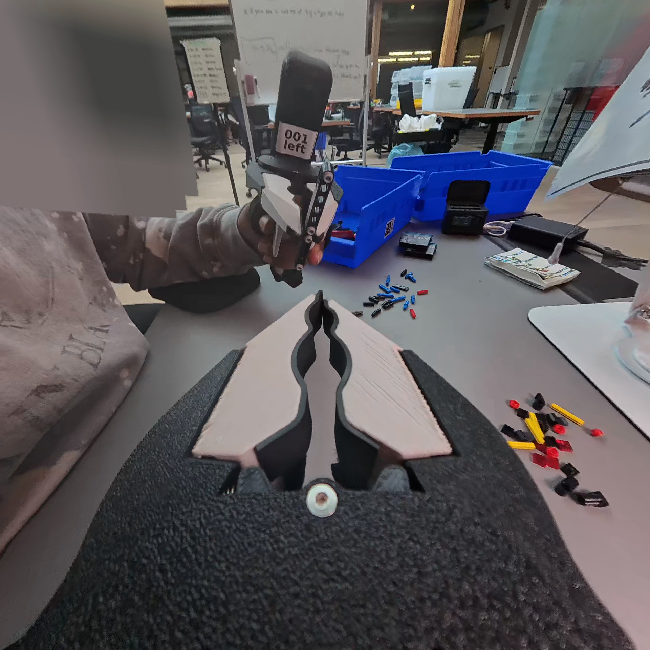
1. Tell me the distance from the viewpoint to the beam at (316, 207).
It's roughly 17.3 cm from the lens.
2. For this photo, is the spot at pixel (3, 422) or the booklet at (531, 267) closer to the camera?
The spot at pixel (3, 422) is closer to the camera.
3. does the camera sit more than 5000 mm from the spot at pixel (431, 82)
no
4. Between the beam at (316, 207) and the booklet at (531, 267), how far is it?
approx 41.1 cm
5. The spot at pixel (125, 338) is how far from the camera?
It's about 29.4 cm away.
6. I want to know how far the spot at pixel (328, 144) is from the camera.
Maybe 383.5 cm.
